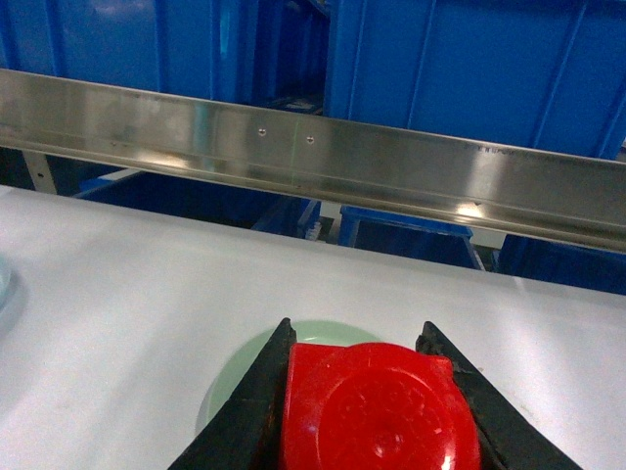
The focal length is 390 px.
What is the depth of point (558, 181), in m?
0.41
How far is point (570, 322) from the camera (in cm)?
45.7
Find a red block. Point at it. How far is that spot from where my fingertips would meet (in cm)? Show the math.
Where the fingertips would meet: pixel (354, 328), depth: about 10.1 cm
Red block: pixel (378, 412), depth: about 6.4 cm
Ahead = object depth - fingertip depth = 6.4 - 10.1 = -3.7 cm
Right of the fingertips: about 0.1 cm
Down from the fingertips: about 0.6 cm
Distance = sqrt(ahead^2 + right^2 + down^2) = sqrt((-3.7)^2 + 0.1^2 + 0.6^2) = 3.7 cm
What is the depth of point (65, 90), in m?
0.46
